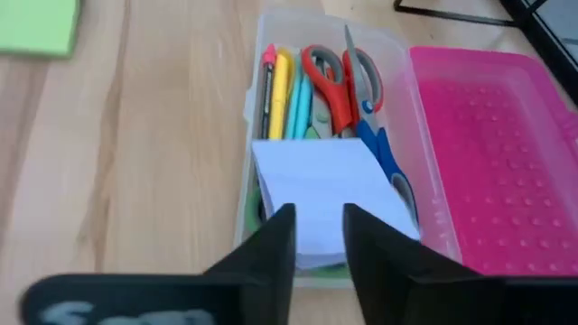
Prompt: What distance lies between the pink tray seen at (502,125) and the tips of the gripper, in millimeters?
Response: 265 mm

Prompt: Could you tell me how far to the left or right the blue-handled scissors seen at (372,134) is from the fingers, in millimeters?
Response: 49 mm right

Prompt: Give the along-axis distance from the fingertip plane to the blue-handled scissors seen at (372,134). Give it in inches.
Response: 4 in

